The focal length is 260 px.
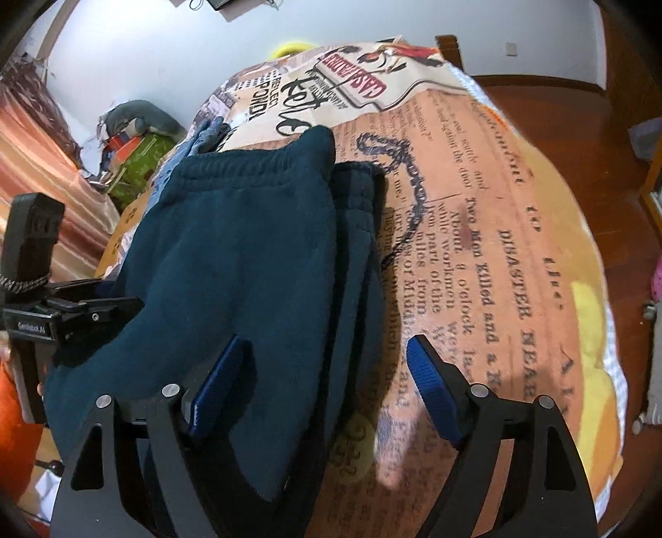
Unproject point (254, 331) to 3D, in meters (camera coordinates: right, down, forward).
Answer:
(-0.032, 0.026, 0.113)

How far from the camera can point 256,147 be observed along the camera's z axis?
1.011 ft

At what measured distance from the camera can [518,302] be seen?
4.52 inches

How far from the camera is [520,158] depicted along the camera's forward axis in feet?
0.507

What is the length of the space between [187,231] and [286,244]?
0.084 metres

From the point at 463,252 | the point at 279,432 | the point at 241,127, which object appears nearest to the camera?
the point at 279,432

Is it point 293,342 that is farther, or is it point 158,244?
point 158,244

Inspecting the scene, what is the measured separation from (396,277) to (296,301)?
7.2cm

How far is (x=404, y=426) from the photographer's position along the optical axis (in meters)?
0.108

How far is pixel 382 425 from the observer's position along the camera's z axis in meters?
0.112

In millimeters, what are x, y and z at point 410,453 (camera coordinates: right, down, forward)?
(42, 88, 99)

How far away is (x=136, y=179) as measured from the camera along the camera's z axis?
1196 millimetres

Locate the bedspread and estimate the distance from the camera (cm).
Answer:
[517, 257], 12.7 cm

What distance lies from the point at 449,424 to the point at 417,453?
0.057m

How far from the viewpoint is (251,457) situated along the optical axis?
0.082m

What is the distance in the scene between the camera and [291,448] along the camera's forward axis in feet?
0.280

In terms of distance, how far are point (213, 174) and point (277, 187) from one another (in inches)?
2.64

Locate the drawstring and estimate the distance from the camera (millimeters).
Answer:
[420, 195], 172 millimeters

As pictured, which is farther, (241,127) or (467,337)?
(241,127)
